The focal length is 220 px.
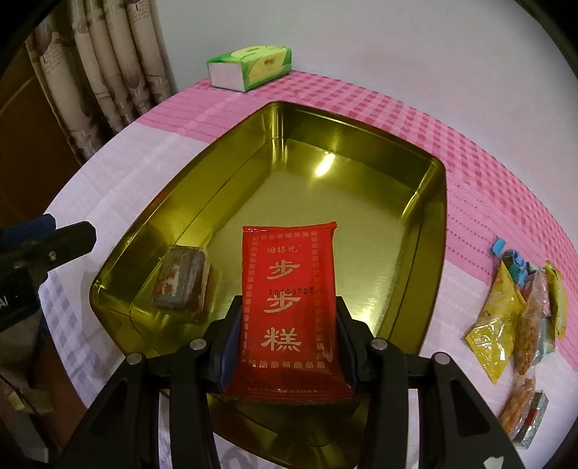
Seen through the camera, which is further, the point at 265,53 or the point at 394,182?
the point at 265,53

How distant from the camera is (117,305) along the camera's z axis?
12.0 centimetres

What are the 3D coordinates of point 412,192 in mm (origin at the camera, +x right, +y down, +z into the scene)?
(122, -51, 191)

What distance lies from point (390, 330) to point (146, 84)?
91.7cm

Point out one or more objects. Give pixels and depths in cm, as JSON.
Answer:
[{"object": "gold tin", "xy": [438, 202], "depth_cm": 14.1}, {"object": "red snack packet", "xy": [289, 299], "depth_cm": 10.5}, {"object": "small grey-blue wrapped snack", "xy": [182, 279], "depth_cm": 12.9}]

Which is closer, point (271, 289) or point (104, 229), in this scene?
point (271, 289)

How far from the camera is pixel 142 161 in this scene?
8.87 inches

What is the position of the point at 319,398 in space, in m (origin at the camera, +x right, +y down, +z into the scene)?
(0.014, 0.067, 0.079)

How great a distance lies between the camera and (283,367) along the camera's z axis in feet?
0.284

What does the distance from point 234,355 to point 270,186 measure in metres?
0.146

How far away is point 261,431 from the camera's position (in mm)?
101

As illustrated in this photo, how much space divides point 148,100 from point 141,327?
812 mm

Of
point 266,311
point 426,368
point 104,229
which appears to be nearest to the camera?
point 426,368

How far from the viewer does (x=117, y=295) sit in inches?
4.66

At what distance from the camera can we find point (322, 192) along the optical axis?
18.9 centimetres

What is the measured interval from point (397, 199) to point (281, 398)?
185 millimetres

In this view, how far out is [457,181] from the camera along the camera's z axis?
0.209m

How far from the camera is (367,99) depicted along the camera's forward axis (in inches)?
11.79
